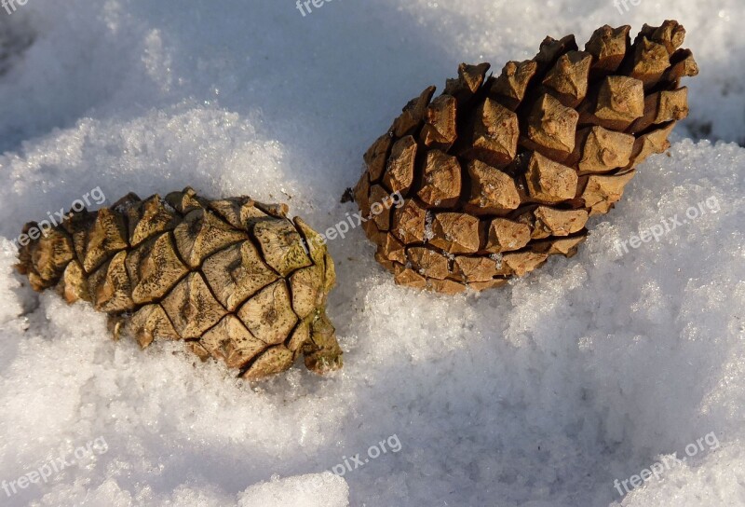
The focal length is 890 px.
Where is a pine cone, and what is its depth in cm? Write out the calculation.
Pixel: (520, 157)
Edges: (377, 250), (690, 51)
Size in pixels = √((690 - 377)² + (250 - 51)²) = 371 px
Physical size ≈ 6.2 cm
Depth = focal length · physical size / size in pixels = 890 · 6.2 / 371 = 14.9 cm
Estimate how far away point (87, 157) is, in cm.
17.7
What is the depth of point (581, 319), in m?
0.169
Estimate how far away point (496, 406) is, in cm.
16.9
